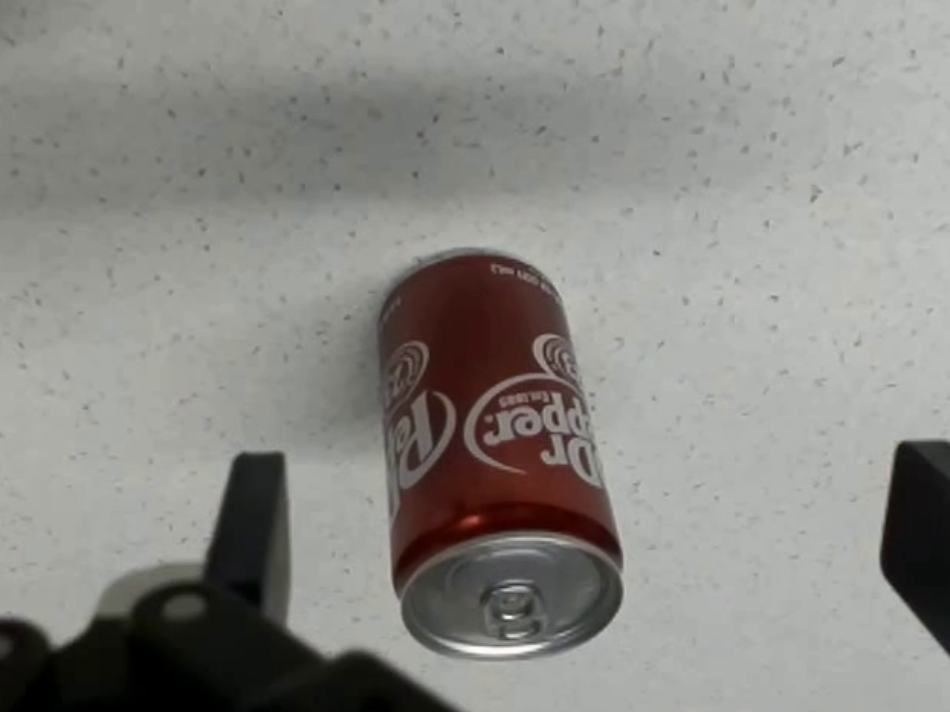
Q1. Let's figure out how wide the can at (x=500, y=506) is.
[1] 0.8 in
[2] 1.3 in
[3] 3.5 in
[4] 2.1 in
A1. [4]

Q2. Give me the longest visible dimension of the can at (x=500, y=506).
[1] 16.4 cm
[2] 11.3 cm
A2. [2]

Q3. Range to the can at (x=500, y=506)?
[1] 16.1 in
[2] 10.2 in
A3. [2]

